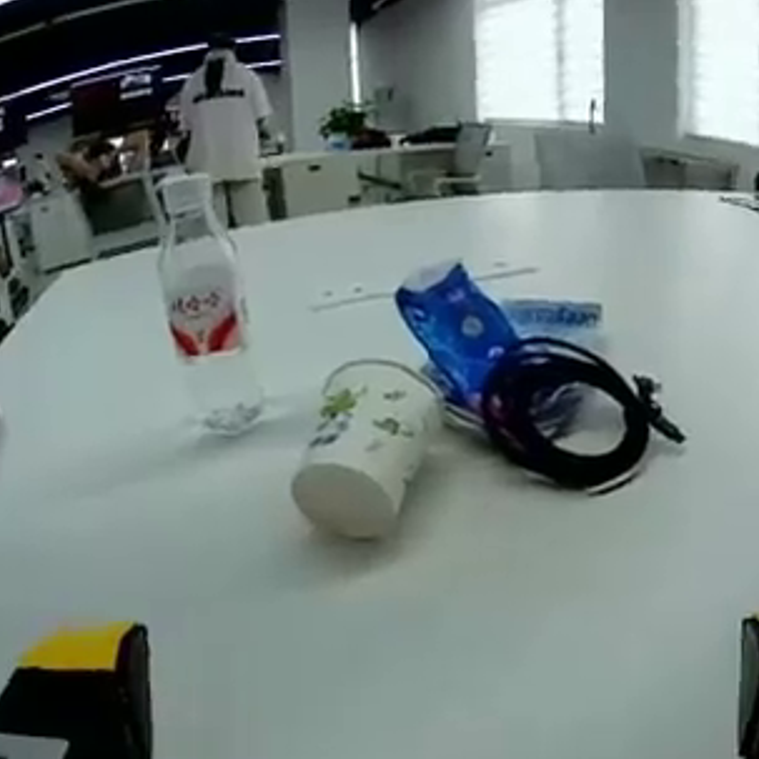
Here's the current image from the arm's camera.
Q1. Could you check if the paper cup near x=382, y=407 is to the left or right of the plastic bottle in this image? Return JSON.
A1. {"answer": "right"}

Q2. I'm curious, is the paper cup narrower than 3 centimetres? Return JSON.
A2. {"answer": false}

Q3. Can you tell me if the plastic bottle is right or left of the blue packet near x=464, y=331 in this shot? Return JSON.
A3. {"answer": "left"}

